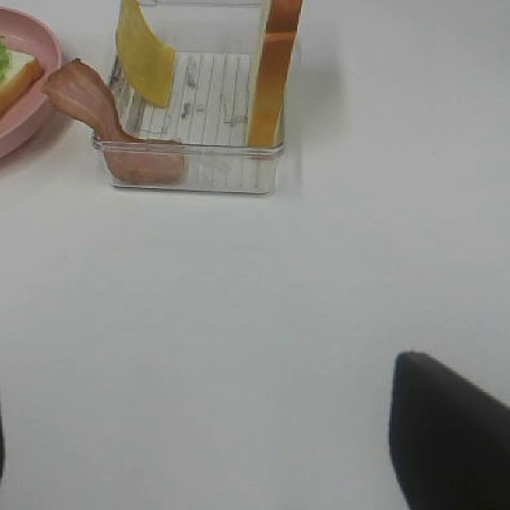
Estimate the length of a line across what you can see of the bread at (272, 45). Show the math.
True size ≈ 2.0 cm
Endpoints: (260, 44), (291, 49)
Size in the image = √((291 − 260)² + (49 − 44)²) = 31 px
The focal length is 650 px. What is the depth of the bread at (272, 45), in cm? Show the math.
Depth = focal length × true size ÷ size in the image = 650 × 2.0 ÷ 31 = 41.9 cm
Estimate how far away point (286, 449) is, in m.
0.350
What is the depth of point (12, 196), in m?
0.478
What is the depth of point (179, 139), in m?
0.511
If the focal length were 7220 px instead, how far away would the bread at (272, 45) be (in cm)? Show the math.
Depth = focal length × true size ÷ size in the image = 7220 × 2.0 ÷ 31 = 465.8 cm
